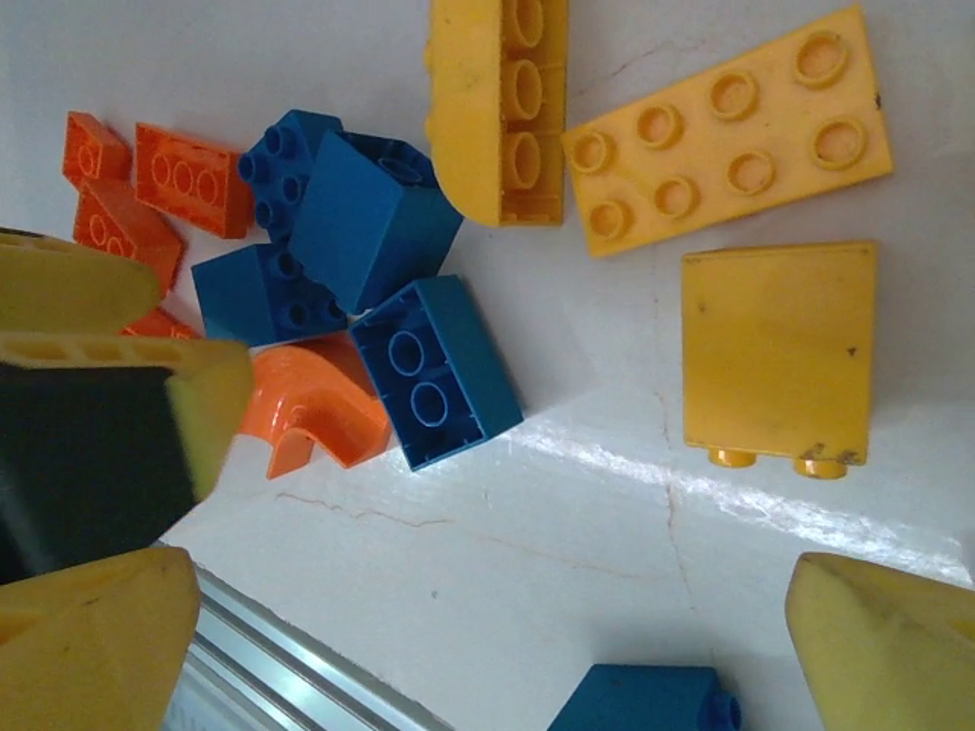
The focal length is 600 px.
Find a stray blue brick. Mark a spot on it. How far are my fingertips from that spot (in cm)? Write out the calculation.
Where the fingertips would meet: pixel (493, 579), depth ≈ 9.4 cm
Stray blue brick: pixel (640, 705), depth ≈ 15.4 cm
Ahead = object depth - fingertip depth = 15.4 - 9.4 = 6.0 cm
Right of the fingertips ≈ 3.9 cm
Down from the fingertips ≈ 5.5 cm
Distance = √(ahead² + right² + down²) = √(6.0² + 3.9² + 5.5²) = 9.0 cm
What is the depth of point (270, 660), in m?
0.291
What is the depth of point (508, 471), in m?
0.185
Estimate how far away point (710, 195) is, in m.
0.128
